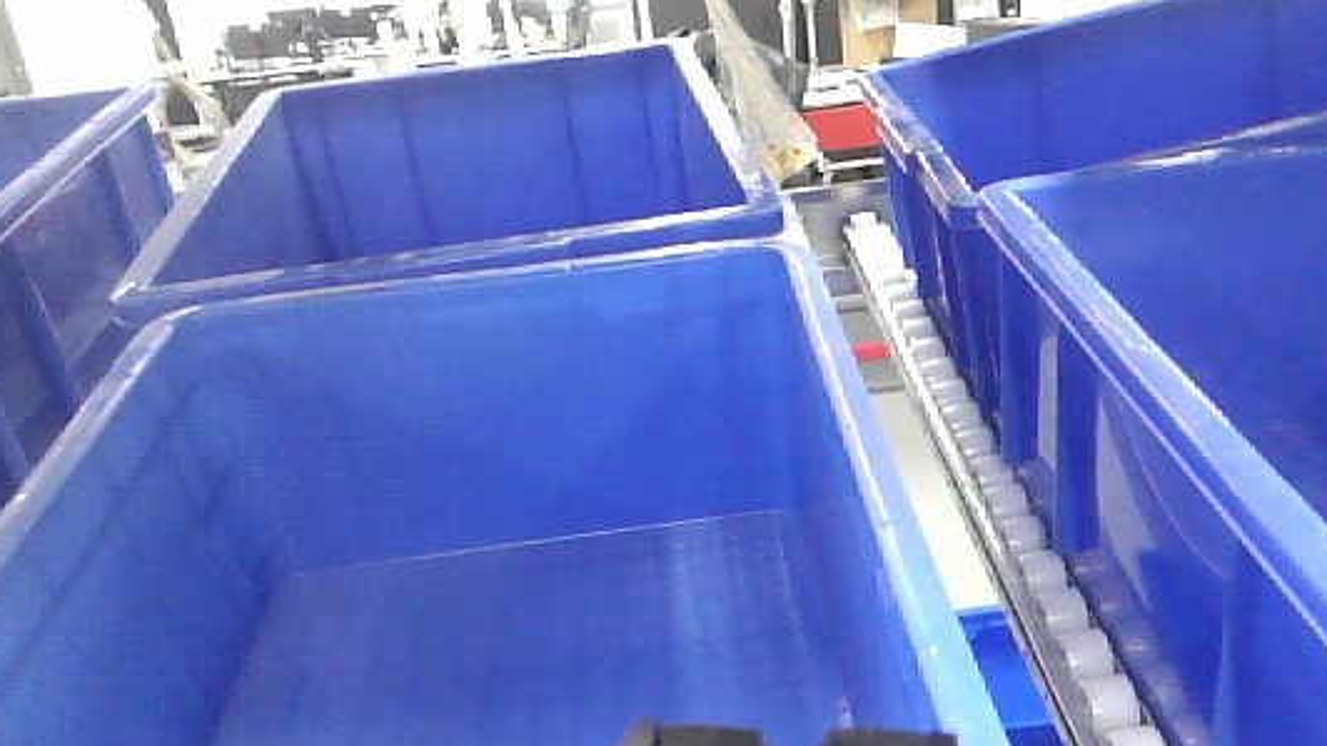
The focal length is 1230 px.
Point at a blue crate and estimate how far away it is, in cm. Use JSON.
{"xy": [530, 160], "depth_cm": 105.1}
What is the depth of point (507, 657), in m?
0.61
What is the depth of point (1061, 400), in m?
0.58
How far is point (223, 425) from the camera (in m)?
0.61
